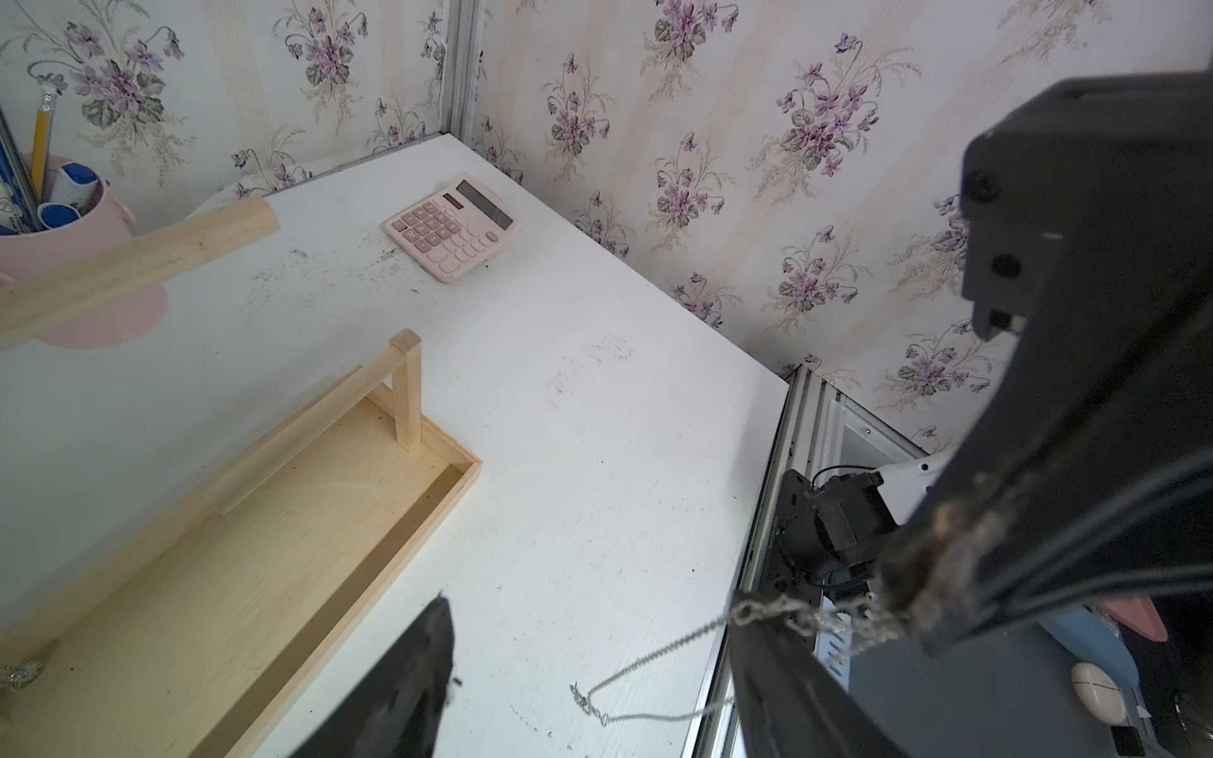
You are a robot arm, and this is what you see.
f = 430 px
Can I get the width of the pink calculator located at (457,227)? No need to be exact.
15 cm
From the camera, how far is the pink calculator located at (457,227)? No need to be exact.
58 cm
